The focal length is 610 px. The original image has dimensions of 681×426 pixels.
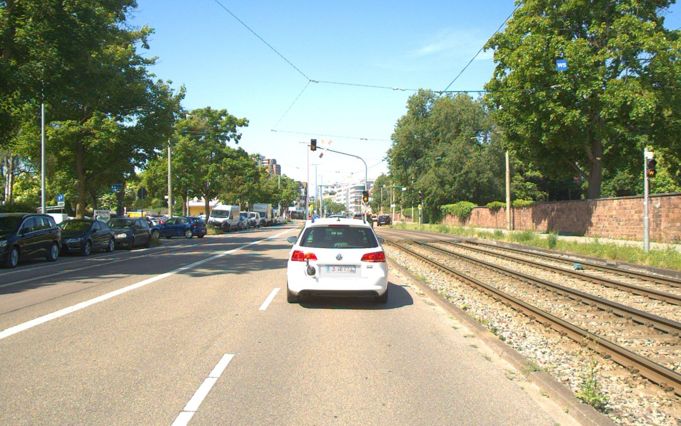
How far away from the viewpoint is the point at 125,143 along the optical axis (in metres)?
30.8

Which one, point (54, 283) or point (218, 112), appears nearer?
point (54, 283)

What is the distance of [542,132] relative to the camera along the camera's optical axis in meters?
32.8

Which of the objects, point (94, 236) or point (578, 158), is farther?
point (578, 158)

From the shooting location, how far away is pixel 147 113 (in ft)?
112

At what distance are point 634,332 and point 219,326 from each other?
572cm

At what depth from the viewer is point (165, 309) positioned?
32.1 feet

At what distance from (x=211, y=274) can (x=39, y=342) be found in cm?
822

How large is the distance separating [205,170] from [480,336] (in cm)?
5376

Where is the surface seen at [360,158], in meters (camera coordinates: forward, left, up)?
(42.01, -1.38, 3.59)

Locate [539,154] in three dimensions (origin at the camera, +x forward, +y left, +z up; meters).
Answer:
(36.73, -12.07, 3.34)

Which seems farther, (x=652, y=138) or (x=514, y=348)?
(x=652, y=138)

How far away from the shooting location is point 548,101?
104ft

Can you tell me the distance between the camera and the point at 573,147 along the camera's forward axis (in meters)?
37.3

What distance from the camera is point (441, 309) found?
9723 millimetres

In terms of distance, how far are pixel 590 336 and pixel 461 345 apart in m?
1.68

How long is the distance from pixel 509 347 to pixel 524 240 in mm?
22571

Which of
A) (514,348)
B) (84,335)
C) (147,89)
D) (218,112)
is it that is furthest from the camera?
(218,112)

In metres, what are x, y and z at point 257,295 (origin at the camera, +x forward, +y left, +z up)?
(11.59, 1.57, -1.48)

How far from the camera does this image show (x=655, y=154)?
1407 inches

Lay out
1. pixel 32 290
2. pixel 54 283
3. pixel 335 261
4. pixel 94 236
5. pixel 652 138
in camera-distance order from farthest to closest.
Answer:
pixel 652 138 > pixel 94 236 > pixel 54 283 > pixel 32 290 > pixel 335 261

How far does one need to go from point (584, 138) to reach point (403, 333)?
93.3ft

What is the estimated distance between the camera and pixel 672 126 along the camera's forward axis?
1286 inches
